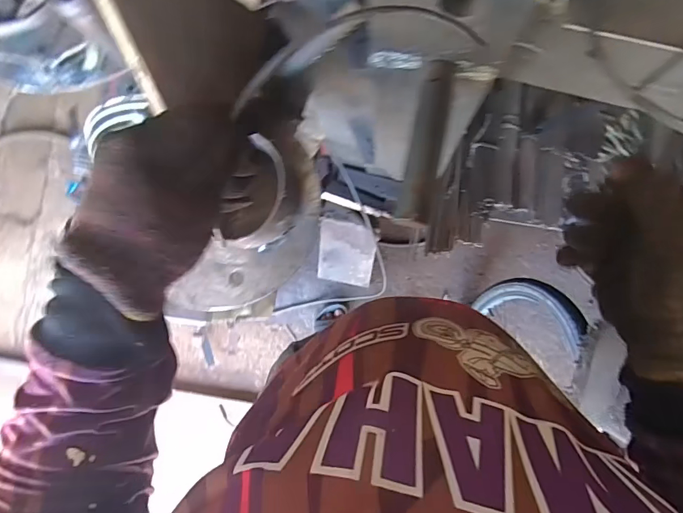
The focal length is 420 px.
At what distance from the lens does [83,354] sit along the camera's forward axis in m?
0.232

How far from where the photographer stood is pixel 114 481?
0.282 meters

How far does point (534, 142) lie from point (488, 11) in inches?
24.86

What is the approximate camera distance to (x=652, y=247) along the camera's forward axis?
0.291 metres

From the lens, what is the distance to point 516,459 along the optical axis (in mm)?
220

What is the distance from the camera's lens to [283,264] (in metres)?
0.483

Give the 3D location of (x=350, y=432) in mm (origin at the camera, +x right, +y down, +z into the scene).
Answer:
(4, 89, 216)

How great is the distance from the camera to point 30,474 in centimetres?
24.7

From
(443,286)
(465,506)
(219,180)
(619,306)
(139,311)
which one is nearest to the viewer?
(465,506)

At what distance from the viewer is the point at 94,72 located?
0.584 metres

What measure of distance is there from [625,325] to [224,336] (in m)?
1.217

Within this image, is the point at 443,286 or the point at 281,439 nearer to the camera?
the point at 281,439

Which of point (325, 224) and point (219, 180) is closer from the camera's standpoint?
point (219, 180)

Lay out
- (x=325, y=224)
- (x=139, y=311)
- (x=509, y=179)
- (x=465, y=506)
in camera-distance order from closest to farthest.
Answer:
1. (x=465, y=506)
2. (x=139, y=311)
3. (x=509, y=179)
4. (x=325, y=224)

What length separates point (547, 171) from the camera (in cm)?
88.1

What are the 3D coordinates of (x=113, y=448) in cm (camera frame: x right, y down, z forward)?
(-14.9, 12.5, 28.0)

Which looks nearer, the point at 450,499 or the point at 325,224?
the point at 450,499

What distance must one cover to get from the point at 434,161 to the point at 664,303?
0.709 feet

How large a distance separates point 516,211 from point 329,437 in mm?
779

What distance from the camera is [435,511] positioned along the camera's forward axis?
183mm

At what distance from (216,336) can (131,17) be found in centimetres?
110.0

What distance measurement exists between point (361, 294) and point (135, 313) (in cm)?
108.8

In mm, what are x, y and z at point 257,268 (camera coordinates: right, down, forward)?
(-97, 14, 489)
